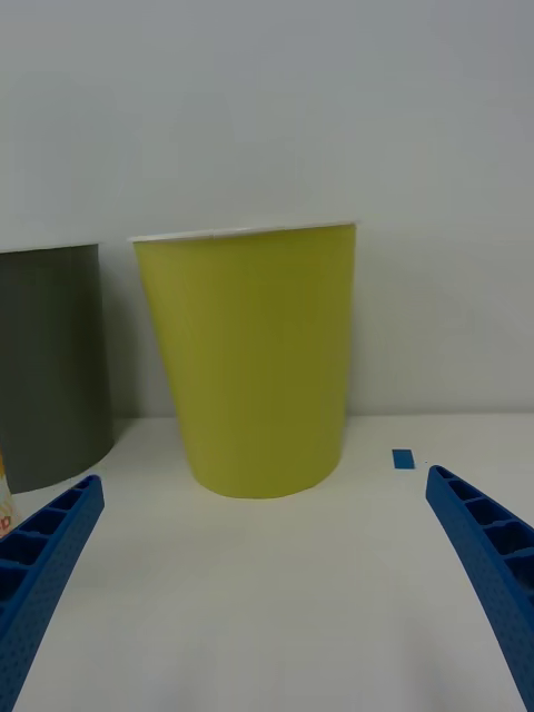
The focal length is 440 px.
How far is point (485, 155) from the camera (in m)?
0.441
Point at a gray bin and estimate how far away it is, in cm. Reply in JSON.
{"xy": [48, 362], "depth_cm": 41.0}
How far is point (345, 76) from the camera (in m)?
0.434
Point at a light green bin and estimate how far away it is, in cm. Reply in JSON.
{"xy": [251, 357], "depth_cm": 34.7}
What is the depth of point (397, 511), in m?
0.359
